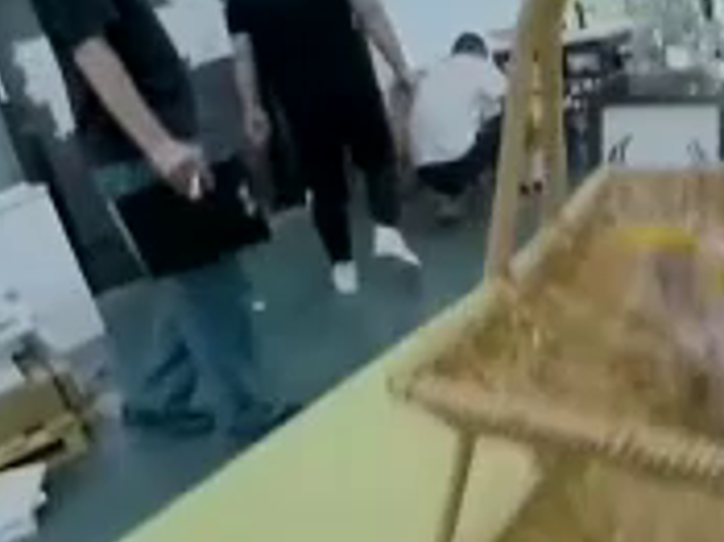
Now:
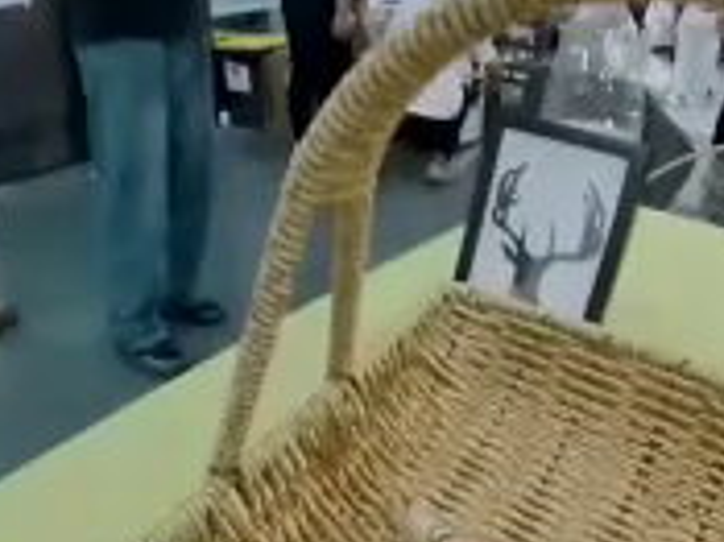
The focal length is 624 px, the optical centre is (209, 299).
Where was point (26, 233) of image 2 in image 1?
[138, 331]
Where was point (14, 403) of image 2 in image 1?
[145, 485]
